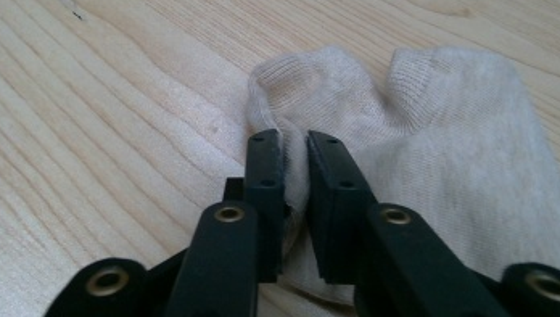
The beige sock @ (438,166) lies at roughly 10.0 cm from the camera.
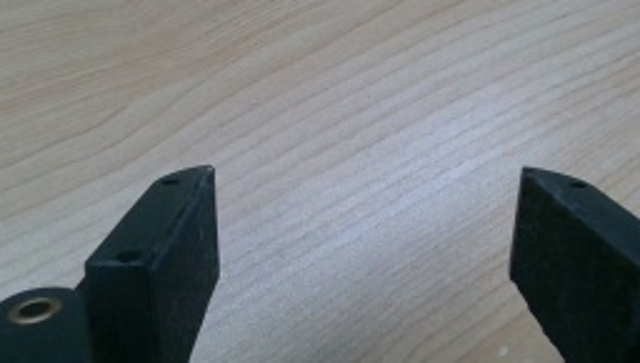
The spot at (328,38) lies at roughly 19.5 cm from the camera.
